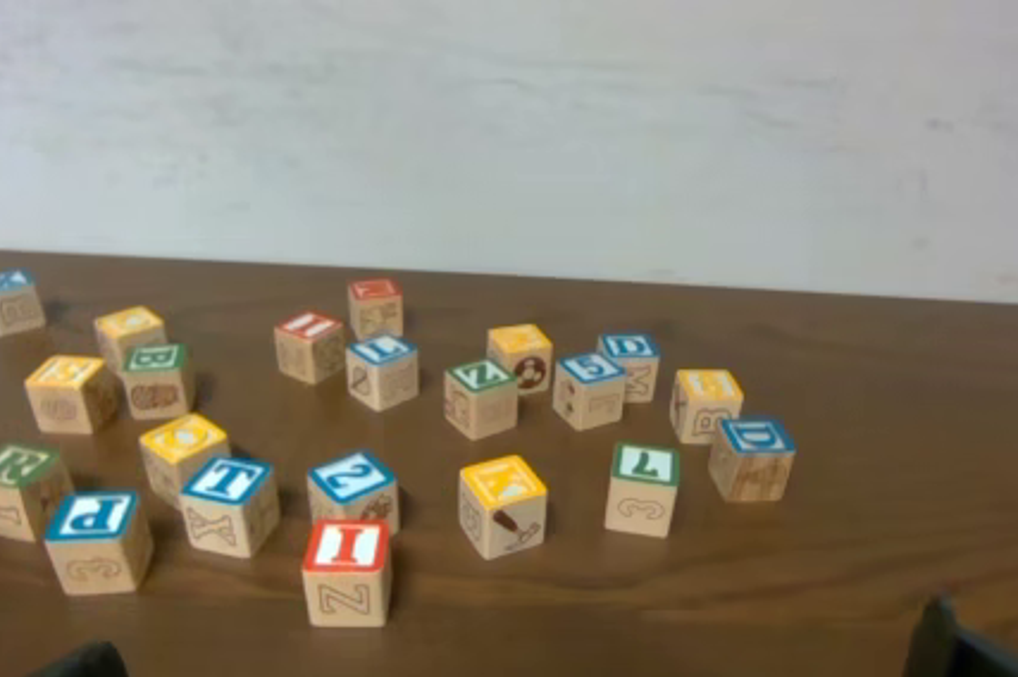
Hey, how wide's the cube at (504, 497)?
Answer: ~0.039 m
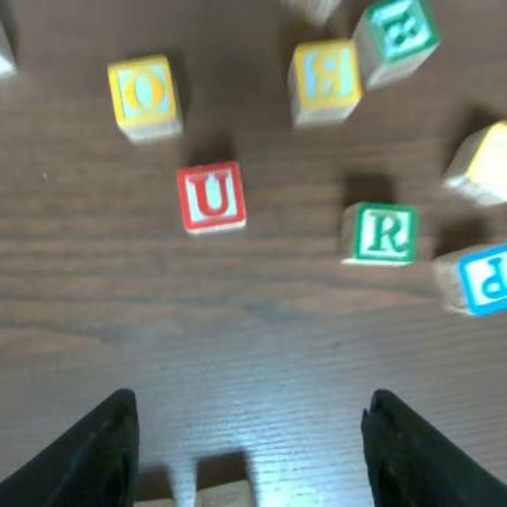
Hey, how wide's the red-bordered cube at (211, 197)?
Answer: ~0.030 m
